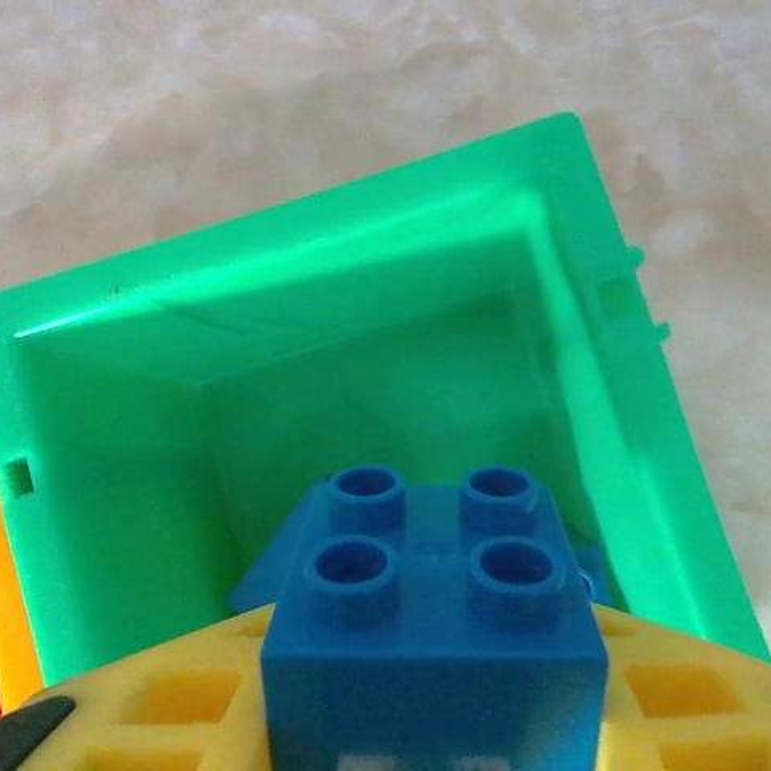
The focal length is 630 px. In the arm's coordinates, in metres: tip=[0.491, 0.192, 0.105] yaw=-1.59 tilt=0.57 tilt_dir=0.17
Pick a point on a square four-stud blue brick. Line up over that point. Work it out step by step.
Square four-stud blue brick: at (434, 595)
Spot straight below the gripper: (422, 630)
Offset right in the picture ~ 0.005 m
Offset up in the picture ~ 0.012 m
Picture right, in the arm's axes = (cos(yaw), sin(yaw)) = (cos(-1.59), sin(-1.59)) = (-0.019, -1.000)
Picture up, in the arm's axes = (-sin(yaw), cos(yaw)) = (1.000, -0.019)
Move = offset right * picture right + offset up * picture up = 0.005 * (-0.019, -1.000) + 0.012 * (1.000, -0.019) = (0.012, -0.005) m
Target = tip + move = (0.491, 0.192) + (0.012, -0.005) = (0.503, 0.187) m
Length of the move = sqrt(0.012**2 + (-0.005)**2) = 0.013 m
Lined up before the move (within 0.02 m)? 0.013 < 0.02, so yes
